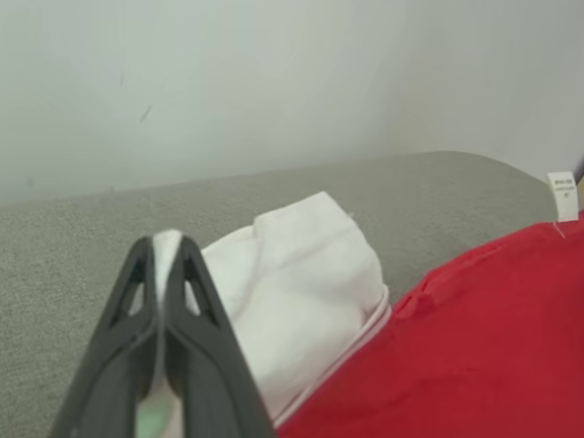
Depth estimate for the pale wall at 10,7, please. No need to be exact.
14 inches
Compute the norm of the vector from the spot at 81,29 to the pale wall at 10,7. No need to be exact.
3 inches
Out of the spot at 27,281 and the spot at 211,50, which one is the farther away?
the spot at 211,50
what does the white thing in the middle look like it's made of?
it looks like it's made of soft fabric.
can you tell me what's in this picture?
a gripper is reaching toward a white cloth and some red fabric on a grey surface, with a pale wall behind.
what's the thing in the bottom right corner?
a piece of red fabric
